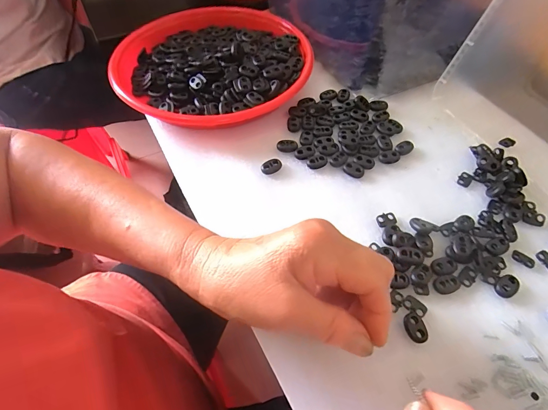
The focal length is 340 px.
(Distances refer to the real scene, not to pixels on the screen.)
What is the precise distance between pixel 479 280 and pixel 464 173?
0.375ft

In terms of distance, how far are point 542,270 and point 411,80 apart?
0.25 meters

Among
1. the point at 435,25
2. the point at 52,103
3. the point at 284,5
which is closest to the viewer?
the point at 435,25

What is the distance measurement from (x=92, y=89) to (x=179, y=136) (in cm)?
51.9

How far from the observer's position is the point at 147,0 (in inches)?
22.05

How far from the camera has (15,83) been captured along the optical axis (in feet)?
2.11

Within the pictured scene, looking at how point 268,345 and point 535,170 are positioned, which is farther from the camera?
point 535,170

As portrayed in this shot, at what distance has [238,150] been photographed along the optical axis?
35.2cm

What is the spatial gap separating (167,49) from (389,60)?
0.28 metres

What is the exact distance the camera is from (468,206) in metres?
0.32

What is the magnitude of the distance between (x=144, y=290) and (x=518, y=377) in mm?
400

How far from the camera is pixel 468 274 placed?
0.28 m

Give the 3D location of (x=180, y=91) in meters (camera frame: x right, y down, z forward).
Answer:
(-0.106, -0.129, 0.381)

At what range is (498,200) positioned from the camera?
0.32 m

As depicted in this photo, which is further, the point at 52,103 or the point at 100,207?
the point at 52,103

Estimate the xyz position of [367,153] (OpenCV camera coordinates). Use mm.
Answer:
(96, -53, 346)

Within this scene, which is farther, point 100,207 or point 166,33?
point 166,33

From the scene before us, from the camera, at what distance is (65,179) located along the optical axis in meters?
0.26

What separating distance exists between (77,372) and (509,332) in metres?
0.30

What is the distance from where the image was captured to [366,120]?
37.3cm

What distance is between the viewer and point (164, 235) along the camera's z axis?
0.759 feet

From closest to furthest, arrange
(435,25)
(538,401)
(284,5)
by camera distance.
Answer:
(538,401) → (435,25) → (284,5)

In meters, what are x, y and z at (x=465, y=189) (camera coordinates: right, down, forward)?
(0.189, -0.015, 0.330)
